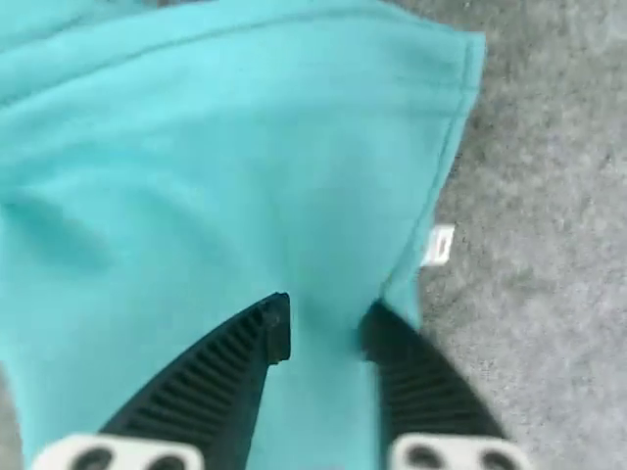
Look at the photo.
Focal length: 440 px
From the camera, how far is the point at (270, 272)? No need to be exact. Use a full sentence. Measured from the camera, the point at (270, 272) is 16 centimeters away.
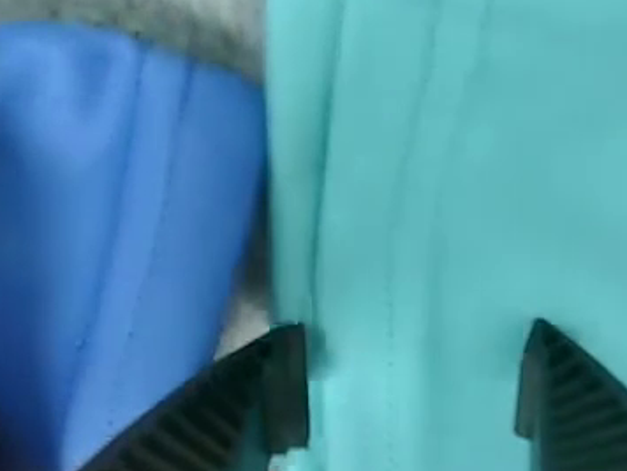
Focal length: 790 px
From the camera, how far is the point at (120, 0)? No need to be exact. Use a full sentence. Measured from the camera, the point at (120, 0) is 11 centimeters away.
